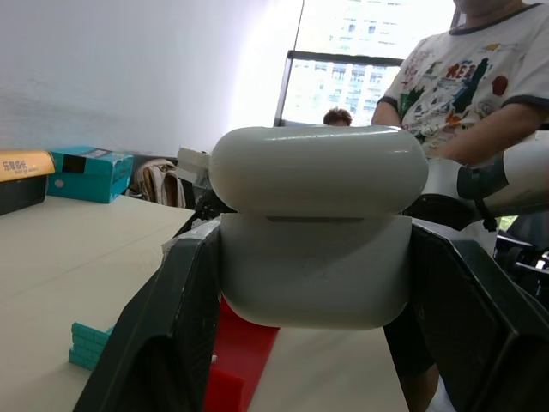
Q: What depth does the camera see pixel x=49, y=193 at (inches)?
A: ~30.7 in.
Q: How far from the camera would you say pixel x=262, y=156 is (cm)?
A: ~7.8 cm.
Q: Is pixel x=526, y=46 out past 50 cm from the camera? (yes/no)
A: Yes.
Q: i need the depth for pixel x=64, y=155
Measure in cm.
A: ~77.2 cm.
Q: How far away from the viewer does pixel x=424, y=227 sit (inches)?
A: ~3.4 in.
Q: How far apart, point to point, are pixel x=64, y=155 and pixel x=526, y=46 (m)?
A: ~1.098 m.
